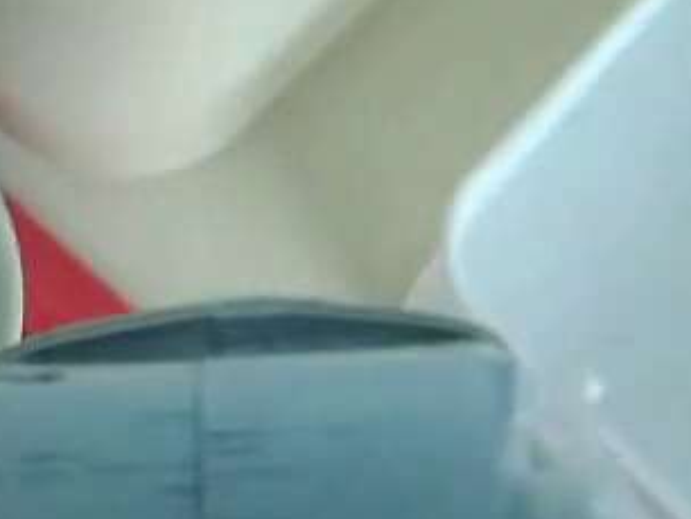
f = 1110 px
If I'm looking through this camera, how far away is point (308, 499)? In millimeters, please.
76 mm
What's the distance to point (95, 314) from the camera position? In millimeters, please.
278 mm
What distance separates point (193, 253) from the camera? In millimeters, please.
291 mm
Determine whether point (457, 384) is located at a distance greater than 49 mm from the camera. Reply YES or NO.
YES
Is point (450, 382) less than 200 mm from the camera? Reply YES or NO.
YES
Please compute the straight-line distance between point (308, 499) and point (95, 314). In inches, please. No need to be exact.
8 in
